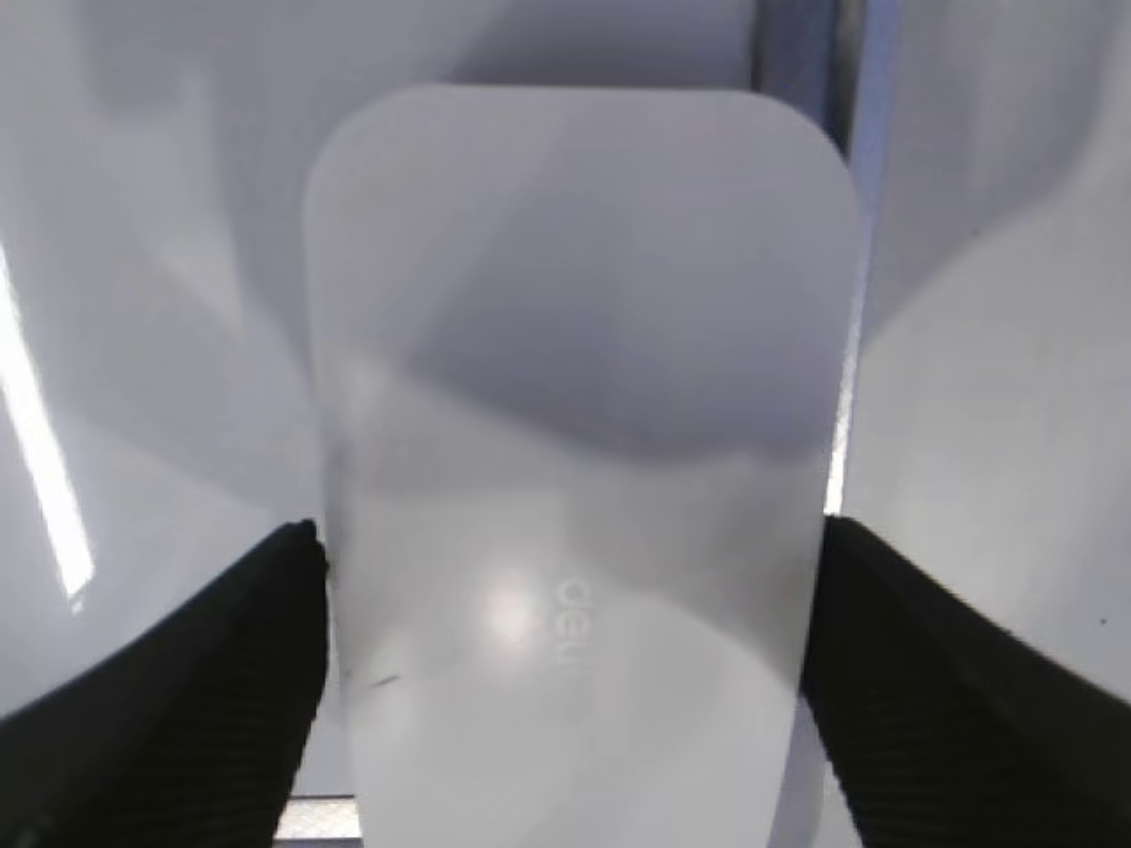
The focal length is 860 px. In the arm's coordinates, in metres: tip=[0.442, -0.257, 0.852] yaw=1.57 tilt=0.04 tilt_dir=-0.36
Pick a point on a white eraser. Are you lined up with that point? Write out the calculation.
White eraser: at (575, 444)
Going straight down, the gripper lands at: (561, 573)
Error right in the image ≈ 0.001 m
Error up in the image ≈ 0.026 m
Image right, in the arm's axes = (cos(yaw), sin(yaw)) = (cos(1.57), sin(1.57)) = (0.001, 1.000)
Image up, in the arm's axes = (-sin(yaw), cos(yaw)) = (-1.000, 0.001)
Move = error right × image right + error up × image up = 0.001 × (0.001, 1.000) + 0.026 × (-1.000, 0.001) = (-0.026, 0.001) m
Goal = tip + move = (0.442, -0.257) + (-0.026, 0.001) = (0.416, -0.256) m
Length of the move = √((-0.026)² + 0.001²) = 0.026 m
Lined up (within 0.02 m)? 0.026 ≥ 0.02, so no
